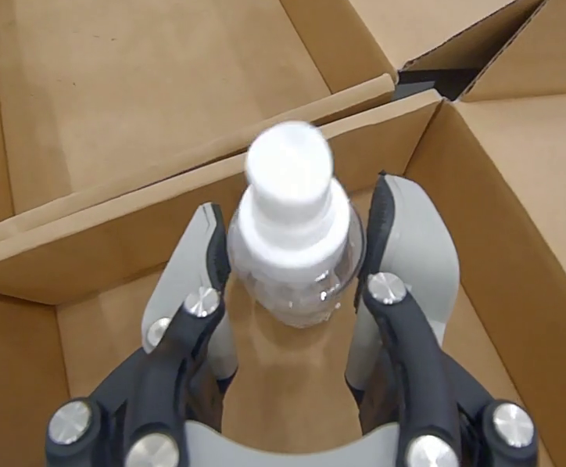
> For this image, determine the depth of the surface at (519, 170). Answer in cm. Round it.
around 14 centimetres
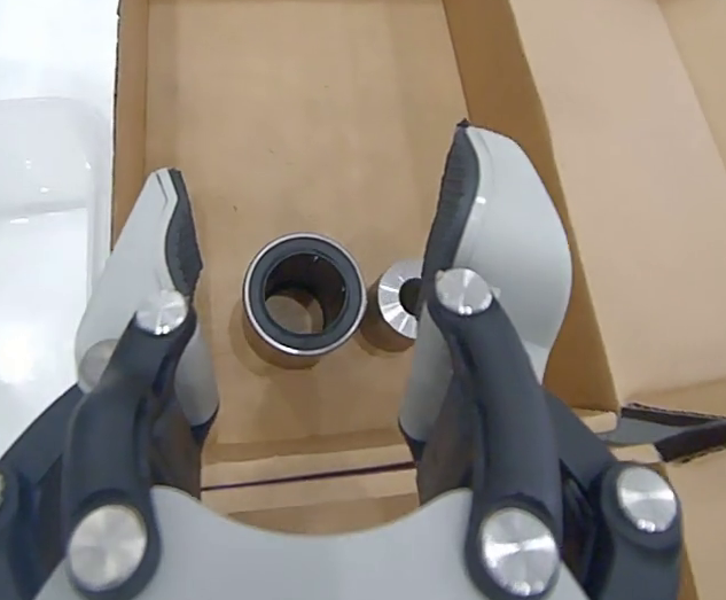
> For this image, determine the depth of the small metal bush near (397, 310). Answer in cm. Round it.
around 26 centimetres
